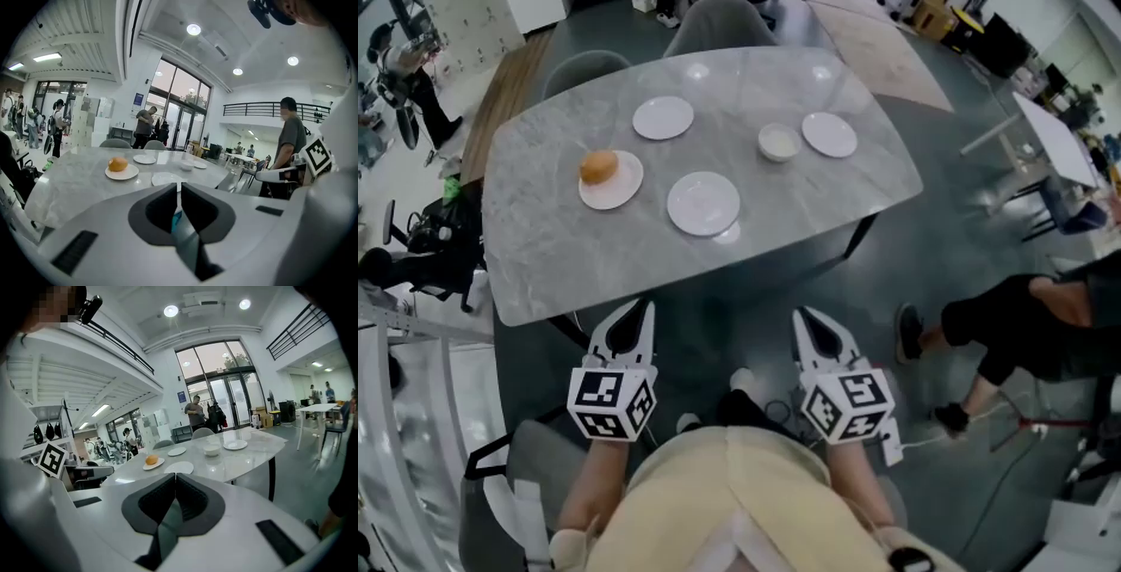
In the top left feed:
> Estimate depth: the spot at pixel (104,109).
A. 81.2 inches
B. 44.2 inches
A
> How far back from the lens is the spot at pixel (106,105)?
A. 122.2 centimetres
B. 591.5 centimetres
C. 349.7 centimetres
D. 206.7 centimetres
D
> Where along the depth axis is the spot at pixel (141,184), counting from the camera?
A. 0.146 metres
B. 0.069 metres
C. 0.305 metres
C
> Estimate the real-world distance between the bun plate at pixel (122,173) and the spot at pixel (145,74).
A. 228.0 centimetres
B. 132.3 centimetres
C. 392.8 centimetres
C
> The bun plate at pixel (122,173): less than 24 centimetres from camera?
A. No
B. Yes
A
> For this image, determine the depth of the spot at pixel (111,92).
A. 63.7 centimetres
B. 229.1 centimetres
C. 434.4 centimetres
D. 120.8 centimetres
B
